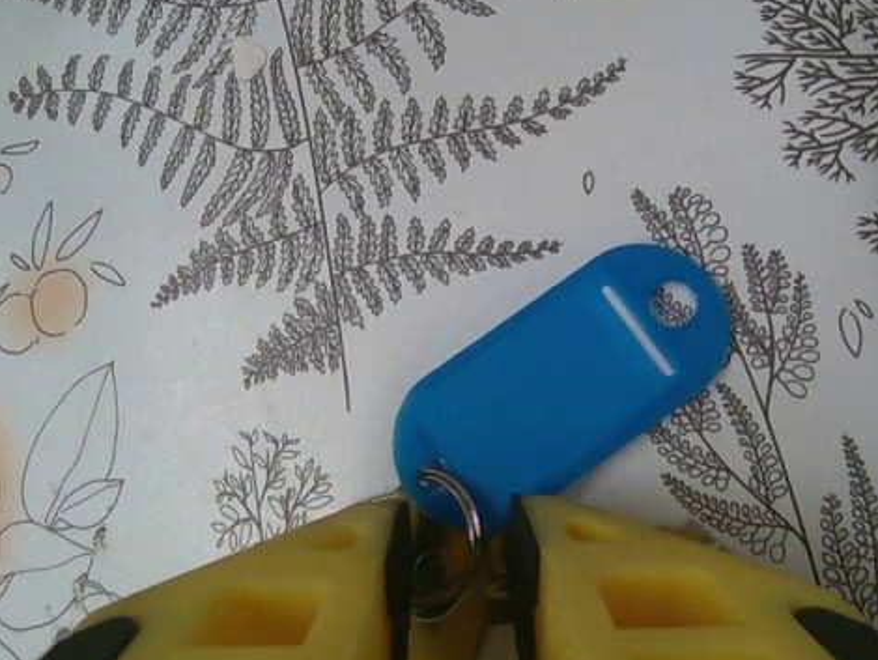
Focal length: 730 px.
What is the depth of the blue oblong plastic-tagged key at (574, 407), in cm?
9.6
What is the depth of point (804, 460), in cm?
9.3
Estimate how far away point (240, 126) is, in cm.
11.4
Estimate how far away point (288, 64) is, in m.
0.114
